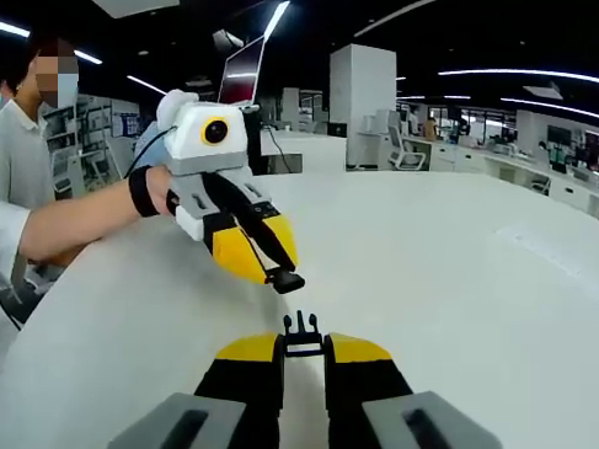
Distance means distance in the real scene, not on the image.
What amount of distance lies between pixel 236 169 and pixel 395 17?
13.552 feet

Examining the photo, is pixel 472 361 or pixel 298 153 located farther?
pixel 298 153

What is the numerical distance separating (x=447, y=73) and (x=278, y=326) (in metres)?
5.760

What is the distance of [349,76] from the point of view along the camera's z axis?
4.242 meters

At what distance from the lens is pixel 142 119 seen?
5060 millimetres

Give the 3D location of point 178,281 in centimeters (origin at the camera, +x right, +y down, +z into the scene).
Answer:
(-11.1, 5.2, 21.5)

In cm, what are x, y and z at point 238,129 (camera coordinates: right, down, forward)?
(-6.1, -9.3, 23.8)

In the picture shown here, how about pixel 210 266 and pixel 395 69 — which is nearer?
pixel 210 266

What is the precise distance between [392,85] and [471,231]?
505.4 cm

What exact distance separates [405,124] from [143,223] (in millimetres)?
4236

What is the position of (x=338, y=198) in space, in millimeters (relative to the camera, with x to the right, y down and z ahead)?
(69, -45, 450)

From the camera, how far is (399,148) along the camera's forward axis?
10.254ft

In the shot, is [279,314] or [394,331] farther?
[279,314]

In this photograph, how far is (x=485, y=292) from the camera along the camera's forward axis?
188 millimetres

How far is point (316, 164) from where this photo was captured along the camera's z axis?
2071 mm

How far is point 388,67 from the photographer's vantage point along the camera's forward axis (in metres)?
4.139

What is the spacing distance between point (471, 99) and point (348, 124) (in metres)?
2.754

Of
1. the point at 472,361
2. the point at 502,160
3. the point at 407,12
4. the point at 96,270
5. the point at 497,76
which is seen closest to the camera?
the point at 472,361

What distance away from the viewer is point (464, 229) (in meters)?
0.321

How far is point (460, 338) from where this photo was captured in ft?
0.470

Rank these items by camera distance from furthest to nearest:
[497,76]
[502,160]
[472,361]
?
[497,76], [502,160], [472,361]

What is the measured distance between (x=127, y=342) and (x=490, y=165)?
2.848m

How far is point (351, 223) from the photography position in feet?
1.135
